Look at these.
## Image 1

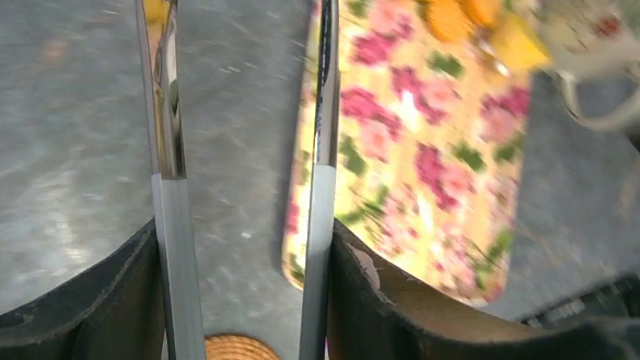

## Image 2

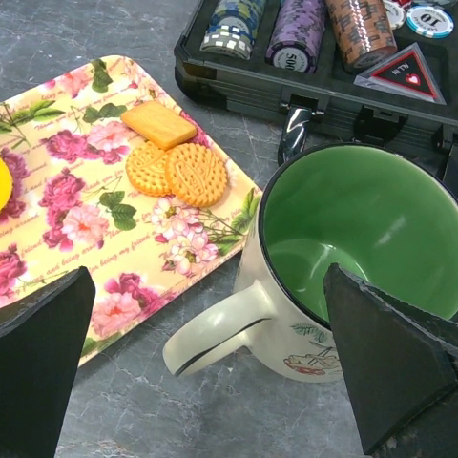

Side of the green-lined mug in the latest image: right.
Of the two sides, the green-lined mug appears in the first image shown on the right.
